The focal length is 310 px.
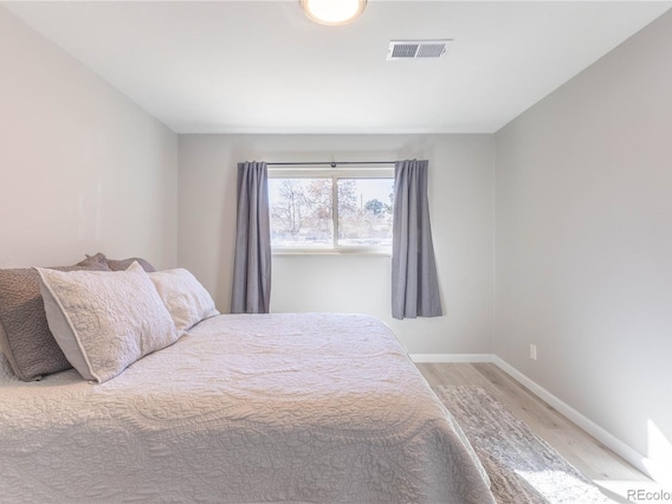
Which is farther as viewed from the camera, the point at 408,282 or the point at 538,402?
the point at 408,282

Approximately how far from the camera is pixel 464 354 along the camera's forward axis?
322 centimetres

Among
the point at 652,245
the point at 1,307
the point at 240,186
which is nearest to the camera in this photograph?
the point at 1,307

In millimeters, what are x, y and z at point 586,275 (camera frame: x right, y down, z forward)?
(1625, 150, 2104)

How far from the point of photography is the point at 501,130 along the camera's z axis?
3114 mm

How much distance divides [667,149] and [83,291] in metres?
2.66

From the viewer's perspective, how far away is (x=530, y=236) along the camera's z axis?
2.69 m

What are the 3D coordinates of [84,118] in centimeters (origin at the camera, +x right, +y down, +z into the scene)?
(-157, -83, 189)

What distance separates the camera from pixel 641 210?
172 cm

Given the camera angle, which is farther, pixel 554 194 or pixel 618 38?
pixel 554 194

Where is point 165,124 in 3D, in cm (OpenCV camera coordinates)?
(-161, -119, 287)

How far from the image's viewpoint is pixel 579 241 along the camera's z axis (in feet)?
7.12

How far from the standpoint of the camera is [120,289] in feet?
4.08

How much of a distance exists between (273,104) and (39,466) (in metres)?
2.45

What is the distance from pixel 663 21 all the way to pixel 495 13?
2.76 feet

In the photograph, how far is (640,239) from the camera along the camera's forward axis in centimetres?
172

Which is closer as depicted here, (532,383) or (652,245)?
(652,245)

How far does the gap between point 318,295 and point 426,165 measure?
1.68 metres

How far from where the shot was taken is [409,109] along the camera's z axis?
8.62 feet

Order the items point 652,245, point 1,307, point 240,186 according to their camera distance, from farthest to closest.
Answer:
point 240,186
point 652,245
point 1,307

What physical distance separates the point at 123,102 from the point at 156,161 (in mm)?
552

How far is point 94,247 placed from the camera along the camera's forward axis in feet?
6.54

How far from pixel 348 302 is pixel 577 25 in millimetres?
2534
